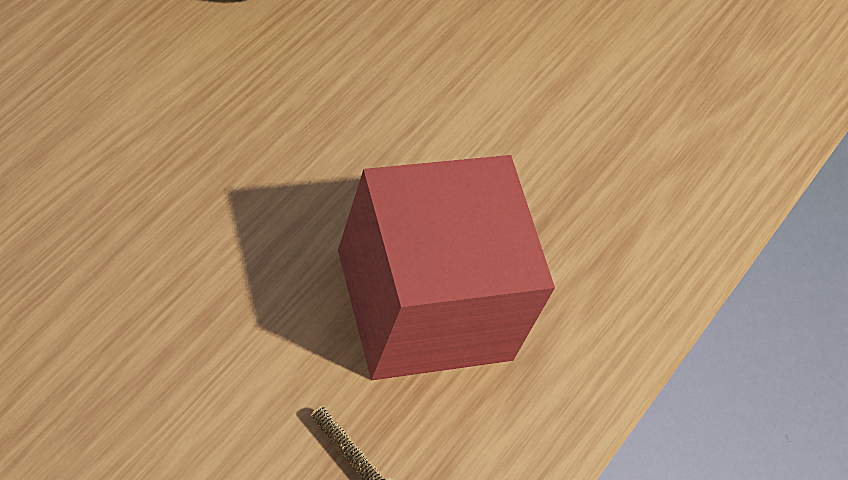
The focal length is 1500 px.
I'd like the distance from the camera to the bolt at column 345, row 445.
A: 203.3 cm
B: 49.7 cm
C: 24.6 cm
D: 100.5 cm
B
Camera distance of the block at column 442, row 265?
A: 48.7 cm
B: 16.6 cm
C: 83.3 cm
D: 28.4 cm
A
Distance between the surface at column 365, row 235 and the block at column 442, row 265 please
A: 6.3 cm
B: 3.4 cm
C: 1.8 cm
B
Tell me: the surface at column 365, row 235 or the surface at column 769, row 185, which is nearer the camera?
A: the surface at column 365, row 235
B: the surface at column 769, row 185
A
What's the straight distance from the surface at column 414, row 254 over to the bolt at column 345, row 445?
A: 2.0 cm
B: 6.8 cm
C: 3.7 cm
B
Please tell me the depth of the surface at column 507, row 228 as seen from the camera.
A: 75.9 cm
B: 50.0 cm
B
